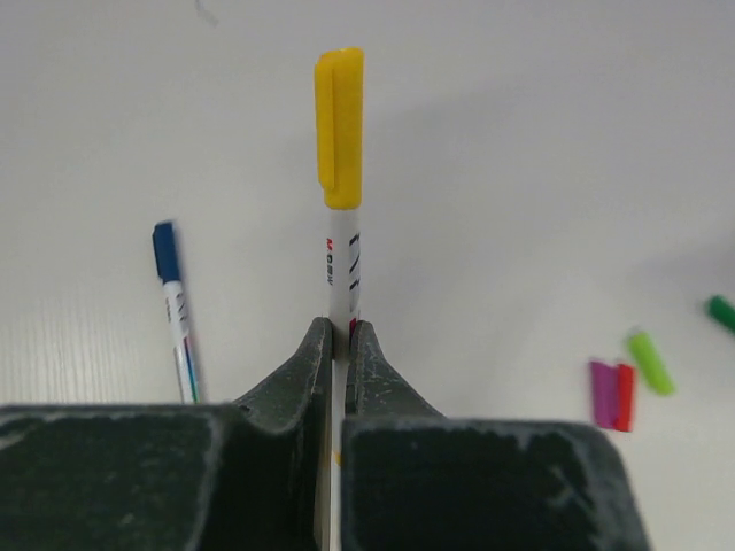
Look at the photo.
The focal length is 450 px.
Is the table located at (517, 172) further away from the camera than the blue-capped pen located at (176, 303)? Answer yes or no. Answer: Yes.
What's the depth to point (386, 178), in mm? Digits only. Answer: 327
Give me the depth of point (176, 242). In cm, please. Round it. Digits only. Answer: 29
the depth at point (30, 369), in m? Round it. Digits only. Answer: 0.26
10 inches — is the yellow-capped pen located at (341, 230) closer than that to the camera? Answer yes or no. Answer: Yes.
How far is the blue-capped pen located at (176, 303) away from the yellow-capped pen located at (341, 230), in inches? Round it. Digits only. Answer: 7
